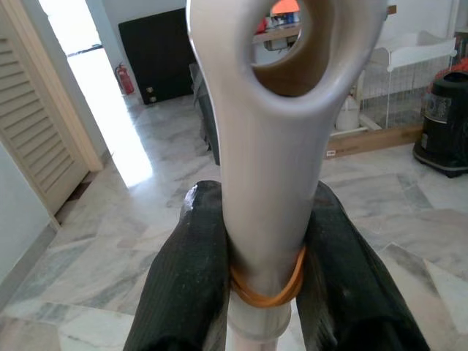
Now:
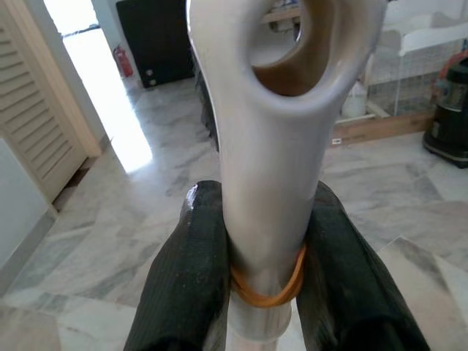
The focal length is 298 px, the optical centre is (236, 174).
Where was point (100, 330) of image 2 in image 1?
[101, 338]
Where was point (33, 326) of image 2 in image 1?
[34, 335]
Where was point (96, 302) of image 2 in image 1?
[96, 311]
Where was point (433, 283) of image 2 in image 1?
[424, 287]
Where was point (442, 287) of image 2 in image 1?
[432, 291]
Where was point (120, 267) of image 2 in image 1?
[120, 276]
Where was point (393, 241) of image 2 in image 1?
[385, 248]
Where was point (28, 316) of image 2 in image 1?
[29, 326]
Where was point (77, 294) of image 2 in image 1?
[78, 303]
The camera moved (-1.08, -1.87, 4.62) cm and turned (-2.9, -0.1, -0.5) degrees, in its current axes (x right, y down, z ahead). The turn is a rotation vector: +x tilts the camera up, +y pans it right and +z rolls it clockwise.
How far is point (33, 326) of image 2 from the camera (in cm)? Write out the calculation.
Match in image 1: (34, 335)
Lens distortion: small
Corrected for the turn = (34, 335) rotated by (2.9, 0.1, 0.5) degrees = (39, 314)
Disparity in y = 314 - 326 = -12 px
Pixels from centre = 314 - 174 = 140 px
Depth = (focal length * move down - pixels from centre * move ahead) / disparity = (298 * (-1.87) - 140 * 4.62) / (-12) = (-557.26 - 646.8) / (-12) = -1204.06 / (-12) = 100.3 cm
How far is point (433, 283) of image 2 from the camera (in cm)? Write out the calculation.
Match in image 1: (424, 287)
Lens distortion: small
Corrected for the turn = (424, 287) rotated by (2.9, 0.1, 0.5) degrees = (420, 272)
Disparity in x = 420 - 433 = -13 px
Pixels from centre = 420 - 236 = 184 px
Depth = (focal length * move right - pixels from centre * move ahead) / disparity = (298 * (-1.08) - 184 * 4.62) / (-13) = (-321.84 - 850.08) / (-13) = -1171.92 / (-13) = 90.1 cm
